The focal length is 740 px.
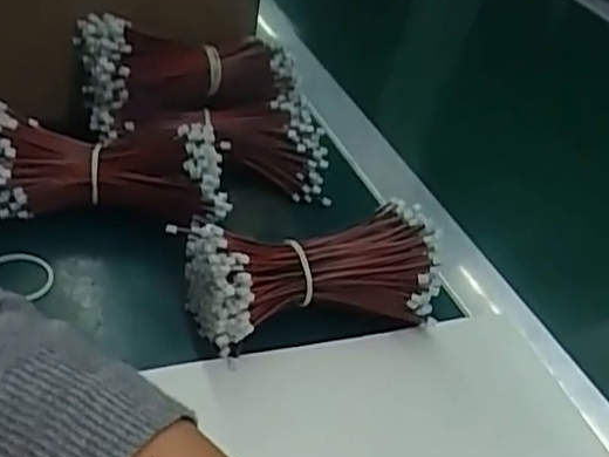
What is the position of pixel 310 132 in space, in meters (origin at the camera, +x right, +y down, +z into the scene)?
(0.004, -0.058, 0.454)

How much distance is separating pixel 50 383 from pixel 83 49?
24.6 centimetres

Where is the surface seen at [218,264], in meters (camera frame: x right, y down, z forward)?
(-0.038, 0.016, 0.332)

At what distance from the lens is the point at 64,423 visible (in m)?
0.228

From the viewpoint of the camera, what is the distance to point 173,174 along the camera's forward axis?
38.6 cm

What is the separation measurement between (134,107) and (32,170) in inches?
2.70

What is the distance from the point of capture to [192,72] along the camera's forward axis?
1.420 feet

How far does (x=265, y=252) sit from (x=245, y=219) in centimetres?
10.4

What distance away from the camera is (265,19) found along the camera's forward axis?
0.741m

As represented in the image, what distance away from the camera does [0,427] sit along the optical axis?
0.742 feet

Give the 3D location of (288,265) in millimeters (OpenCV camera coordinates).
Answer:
(-7, 17, 348)

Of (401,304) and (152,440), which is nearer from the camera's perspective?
(152,440)

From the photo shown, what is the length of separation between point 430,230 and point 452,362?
0.070 meters

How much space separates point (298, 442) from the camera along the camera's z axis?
1.215 feet

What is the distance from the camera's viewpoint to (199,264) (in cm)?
34.7

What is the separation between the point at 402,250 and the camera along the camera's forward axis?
1.206 feet

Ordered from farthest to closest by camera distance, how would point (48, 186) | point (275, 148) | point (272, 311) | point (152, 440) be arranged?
1. point (275, 148)
2. point (48, 186)
3. point (272, 311)
4. point (152, 440)

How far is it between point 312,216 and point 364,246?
4.11 inches

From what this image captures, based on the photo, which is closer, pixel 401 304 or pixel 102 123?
pixel 401 304

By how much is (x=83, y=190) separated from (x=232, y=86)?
115 mm

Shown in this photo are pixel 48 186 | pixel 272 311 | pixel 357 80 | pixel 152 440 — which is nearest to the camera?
pixel 152 440

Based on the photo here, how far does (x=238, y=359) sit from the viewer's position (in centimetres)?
34.9

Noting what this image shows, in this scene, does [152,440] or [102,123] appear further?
[102,123]
